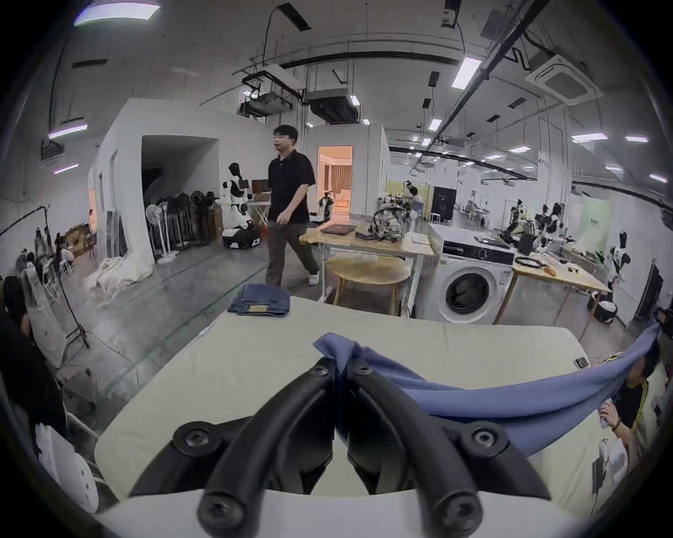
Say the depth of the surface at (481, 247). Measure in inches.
43.0 in
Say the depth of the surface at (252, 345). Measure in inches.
26.2 in
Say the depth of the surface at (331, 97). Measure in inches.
141.1 in
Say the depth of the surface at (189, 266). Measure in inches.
107.0 in
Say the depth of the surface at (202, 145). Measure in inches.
137.0 in
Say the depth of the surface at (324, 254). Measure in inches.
68.1 in
